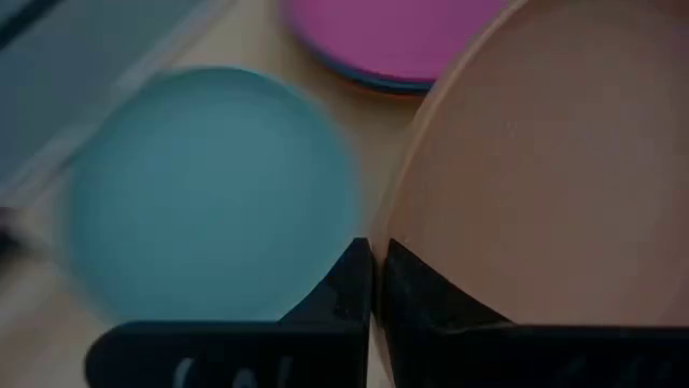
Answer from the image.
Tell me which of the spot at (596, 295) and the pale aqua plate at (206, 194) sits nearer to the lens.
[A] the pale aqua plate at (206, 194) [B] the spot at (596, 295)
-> B
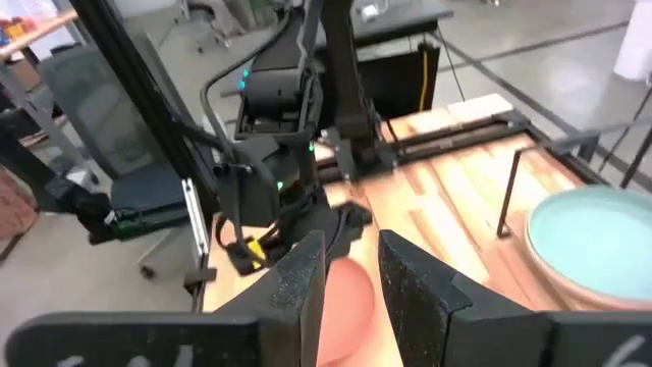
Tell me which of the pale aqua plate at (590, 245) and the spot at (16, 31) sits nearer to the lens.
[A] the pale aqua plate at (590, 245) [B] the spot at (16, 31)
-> A
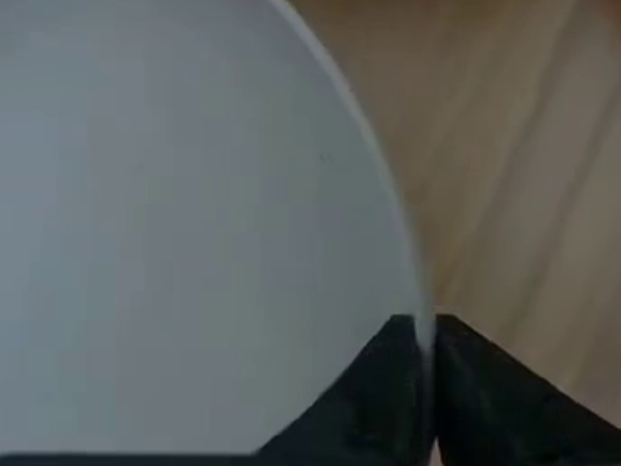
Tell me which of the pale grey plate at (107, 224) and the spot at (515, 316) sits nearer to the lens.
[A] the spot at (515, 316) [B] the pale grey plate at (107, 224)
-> B
